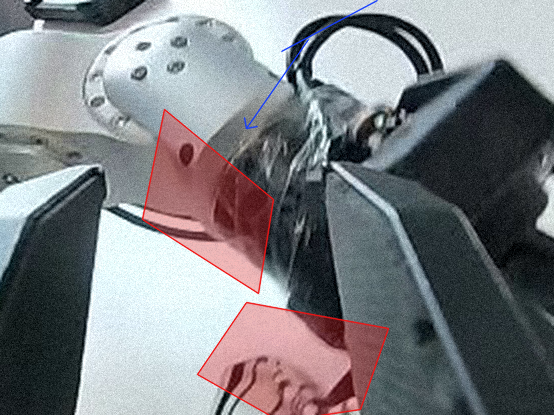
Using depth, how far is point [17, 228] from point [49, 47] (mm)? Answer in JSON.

{"answer_mm": 158}

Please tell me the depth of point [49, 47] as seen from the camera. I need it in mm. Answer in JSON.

{"answer_mm": 209}

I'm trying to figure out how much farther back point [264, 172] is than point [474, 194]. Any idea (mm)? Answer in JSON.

{"answer_mm": 28}

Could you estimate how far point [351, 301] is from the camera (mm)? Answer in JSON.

{"answer_mm": 94}

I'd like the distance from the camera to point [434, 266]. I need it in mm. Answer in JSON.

{"answer_mm": 70}

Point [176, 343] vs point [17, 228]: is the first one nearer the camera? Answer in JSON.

{"answer": false}

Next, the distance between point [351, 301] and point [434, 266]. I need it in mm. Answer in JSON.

{"answer_mm": 27}

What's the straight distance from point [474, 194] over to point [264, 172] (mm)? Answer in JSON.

{"answer_mm": 57}

